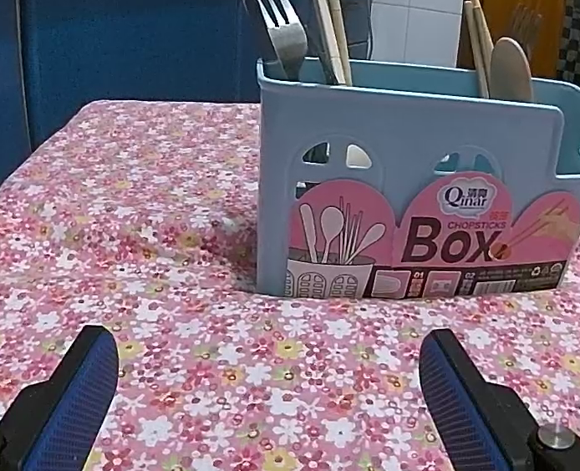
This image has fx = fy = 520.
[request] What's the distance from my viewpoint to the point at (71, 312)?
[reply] 0.232 m.
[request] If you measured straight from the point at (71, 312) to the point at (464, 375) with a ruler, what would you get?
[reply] 0.196 m.
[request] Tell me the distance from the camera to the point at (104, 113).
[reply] 0.493 m.
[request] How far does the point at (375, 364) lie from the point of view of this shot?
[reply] 0.217 m.
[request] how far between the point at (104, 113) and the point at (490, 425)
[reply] 0.495 m.
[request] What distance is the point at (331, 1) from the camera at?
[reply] 0.257 m.
